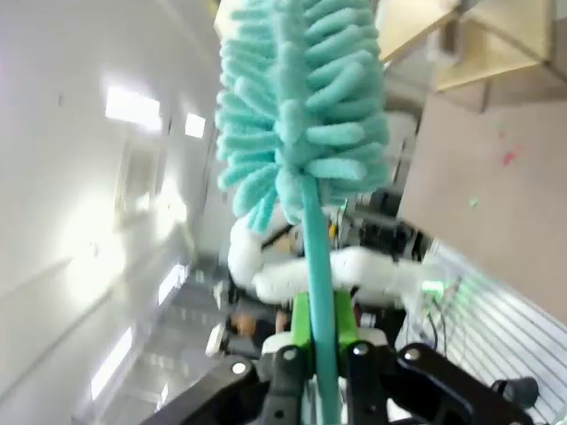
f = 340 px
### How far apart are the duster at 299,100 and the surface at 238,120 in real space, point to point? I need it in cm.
Just about 3.1 cm.

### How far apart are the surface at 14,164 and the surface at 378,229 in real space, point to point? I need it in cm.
Just about 251.4 cm.

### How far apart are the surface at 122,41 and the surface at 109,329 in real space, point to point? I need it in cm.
Just about 264.3 cm.

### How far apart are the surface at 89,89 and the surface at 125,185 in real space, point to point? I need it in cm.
Just about 113.8 cm.

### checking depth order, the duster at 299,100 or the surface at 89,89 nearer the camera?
the duster at 299,100

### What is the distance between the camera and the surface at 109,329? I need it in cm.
It's 290.3 cm away.

